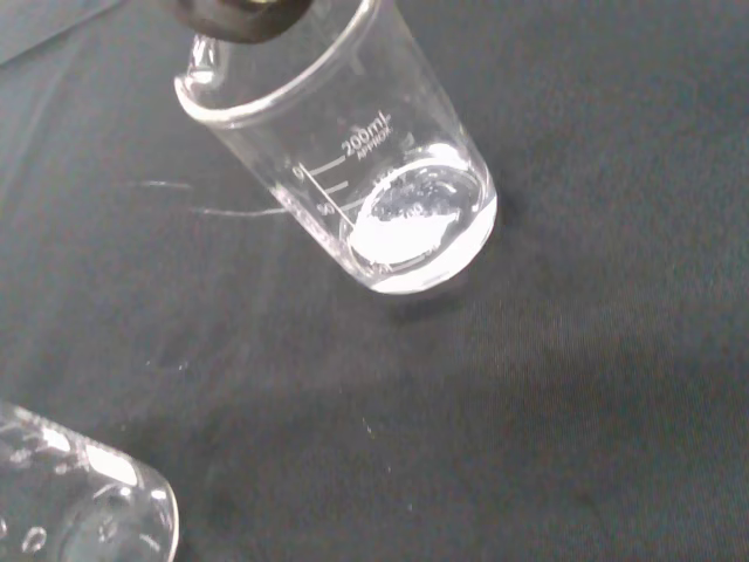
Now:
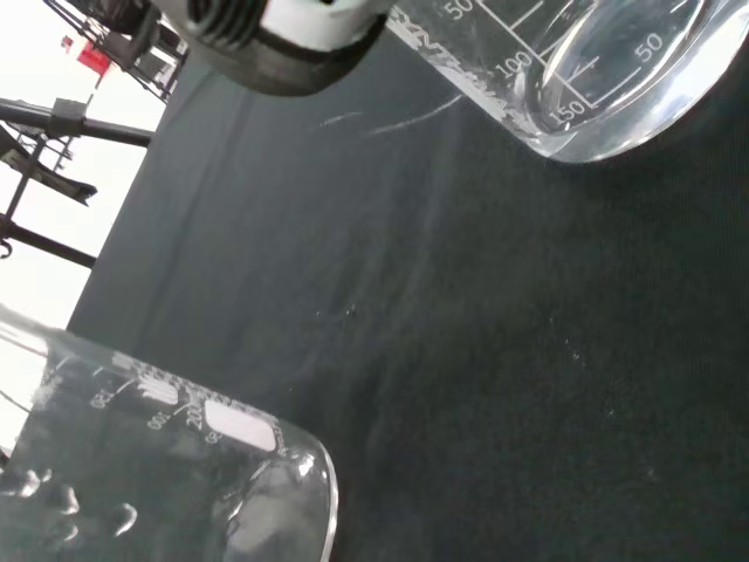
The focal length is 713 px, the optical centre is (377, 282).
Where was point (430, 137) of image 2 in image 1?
[258, 234]
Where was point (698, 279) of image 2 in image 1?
[444, 391]
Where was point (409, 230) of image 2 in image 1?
[239, 309]
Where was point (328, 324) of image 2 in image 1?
[160, 376]
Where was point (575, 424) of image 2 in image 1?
[367, 475]
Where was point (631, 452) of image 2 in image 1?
[400, 494]
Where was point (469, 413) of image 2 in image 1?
[292, 462]
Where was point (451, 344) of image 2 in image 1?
[277, 409]
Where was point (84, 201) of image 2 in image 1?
out of view
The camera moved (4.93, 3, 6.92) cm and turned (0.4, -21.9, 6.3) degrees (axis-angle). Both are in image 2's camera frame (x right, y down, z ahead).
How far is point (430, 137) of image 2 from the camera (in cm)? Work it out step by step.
In image 1: (258, 234)
Lens distortion: small
With the camera's turn undone = (258, 234) rotated by (-0.4, 21.9, -6.3) degrees = (529, 237)
Shift in y = 237 - 137 = 100 px
Pixels from centre = 237 - 282 = -45 px
Depth = (focal length × move down - pixels from centre × move ahead) / shift = (713 × 3 - (-45) × 6.92) / 100 = (2139 - (-311.4)) / 100 = 2450.4 / 100 = 24.5 cm
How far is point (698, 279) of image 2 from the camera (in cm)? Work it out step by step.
In image 1: (444, 391)
Lens distortion: small
With the camera's turn undone = (444, 391) rotated by (-0.4, 21.9, -6.3) degrees = (758, 385)
Shift in y = 385 - 279 = 106 px
Pixels from centre = 385 - 282 = 103 px
Depth = (focal length × move down - pixels from centre × move ahead) / shift = (713 × 3 - 103 × 6.92) / 106 = (2139 - 712.76) / 106 = 1426.24 / 106 = 13.5 cm
